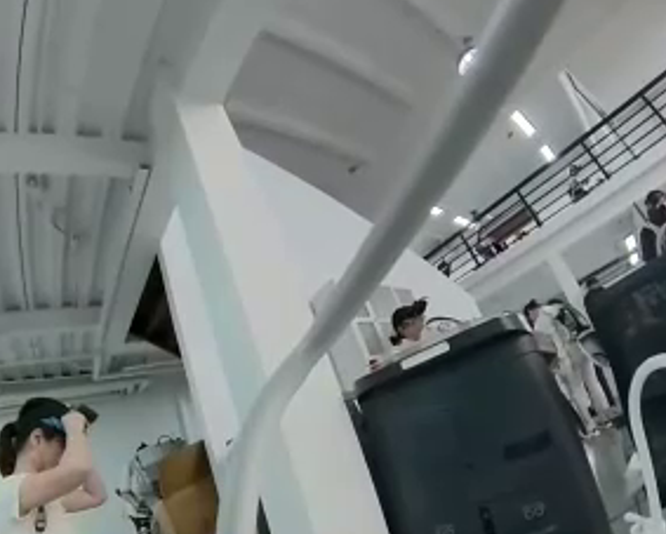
What's the range from the camera to the surface at (347, 62)? Tell me briefly. -> 5.06 m or so.
For this image, is the surface at (325, 384) less than 2 m away from the camera? Reply YES or NO. -> YES
Can you measure the surface at (325, 384) to the surface at (349, 69)? Tell me briefly. -> Looks like 5.28 m.
So how far away from us is the surface at (208, 485) in this picture? Answer in a sentence. -> It's 1.54 m away.
